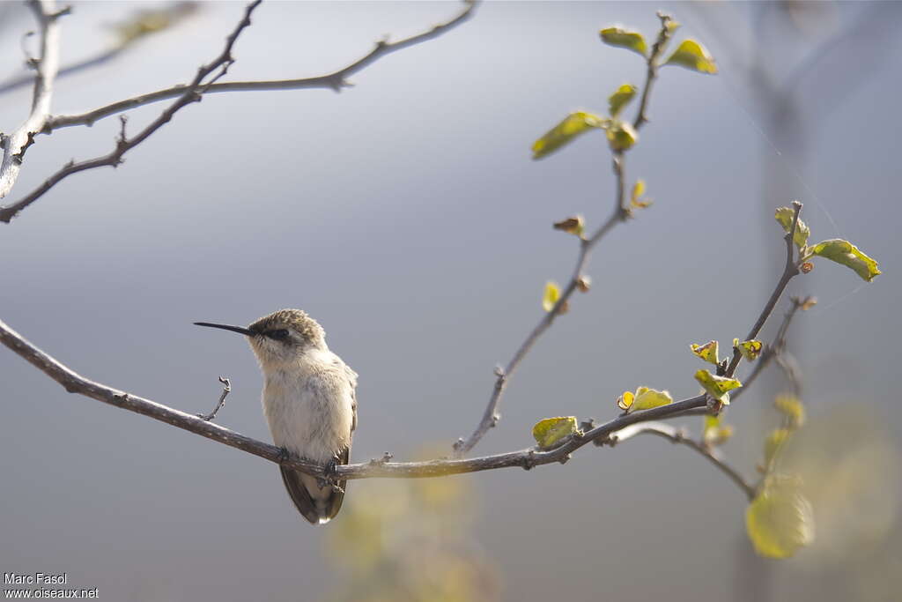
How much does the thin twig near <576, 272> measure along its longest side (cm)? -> 10.8 cm.
